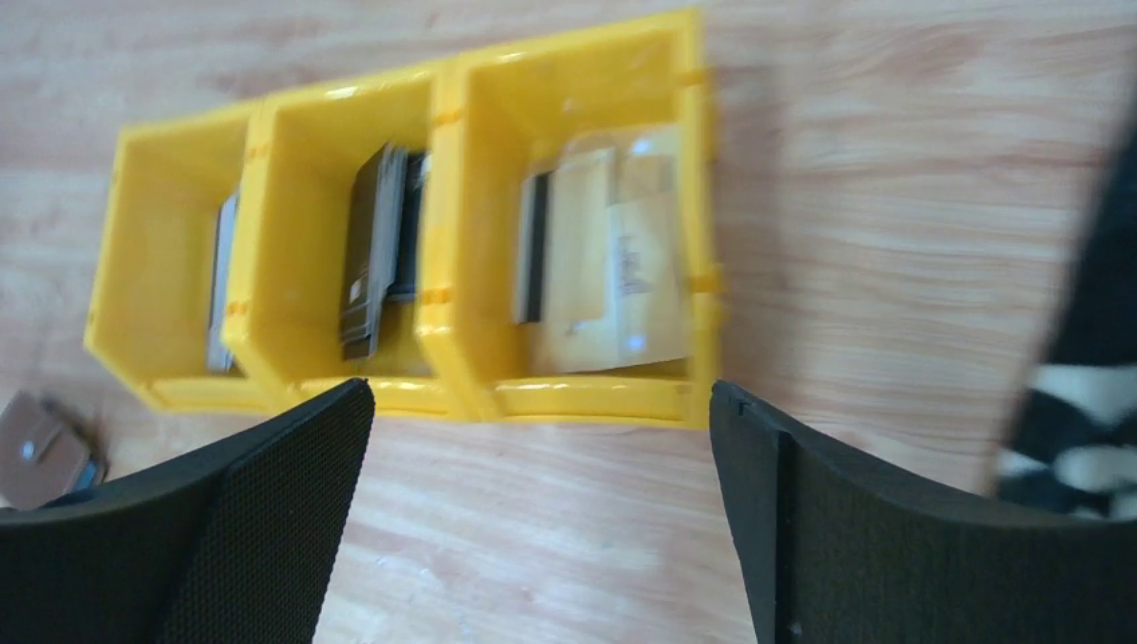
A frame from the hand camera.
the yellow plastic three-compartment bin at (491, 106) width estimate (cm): 17.9
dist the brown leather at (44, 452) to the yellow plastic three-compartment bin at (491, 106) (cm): 42.0
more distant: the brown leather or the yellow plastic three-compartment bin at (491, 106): brown leather
